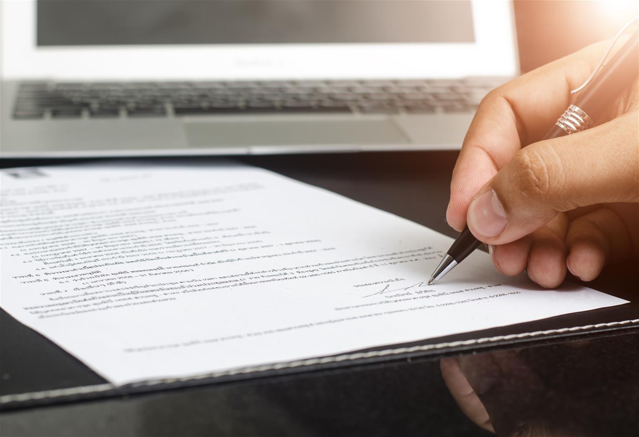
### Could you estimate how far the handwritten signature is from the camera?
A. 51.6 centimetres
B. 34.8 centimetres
B

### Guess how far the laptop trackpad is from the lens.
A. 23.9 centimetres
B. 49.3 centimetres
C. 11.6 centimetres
B

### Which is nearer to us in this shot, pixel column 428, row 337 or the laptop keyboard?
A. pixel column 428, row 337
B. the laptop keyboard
A

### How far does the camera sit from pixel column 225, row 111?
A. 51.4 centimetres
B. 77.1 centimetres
A

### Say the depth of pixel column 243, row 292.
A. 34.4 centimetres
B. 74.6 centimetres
A

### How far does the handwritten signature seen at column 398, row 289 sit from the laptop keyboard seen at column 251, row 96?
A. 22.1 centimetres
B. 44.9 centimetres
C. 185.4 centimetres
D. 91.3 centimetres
A

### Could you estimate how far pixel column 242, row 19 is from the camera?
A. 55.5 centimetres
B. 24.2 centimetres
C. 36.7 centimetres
A

